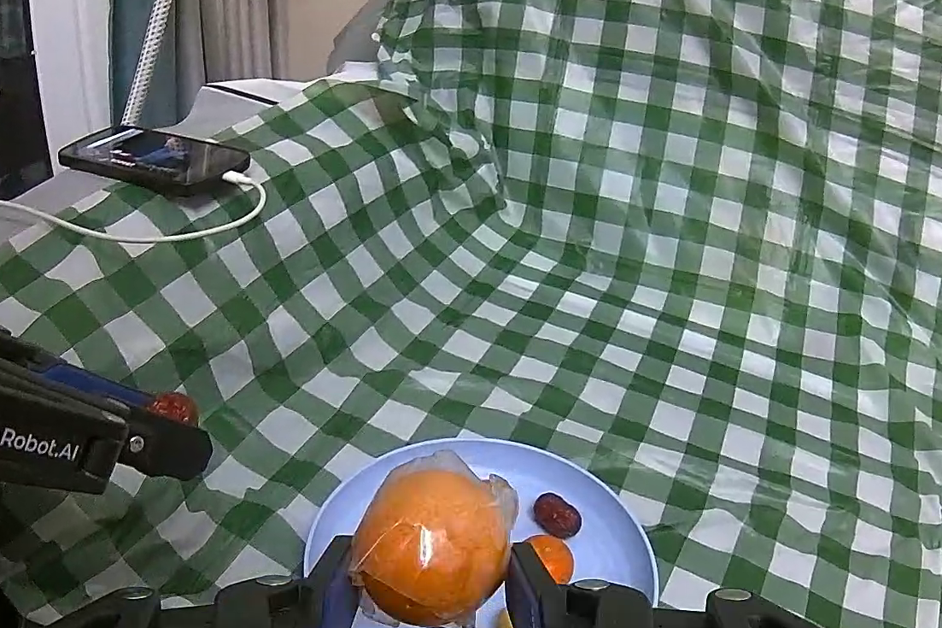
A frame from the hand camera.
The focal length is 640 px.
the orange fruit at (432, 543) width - 0.03 m.
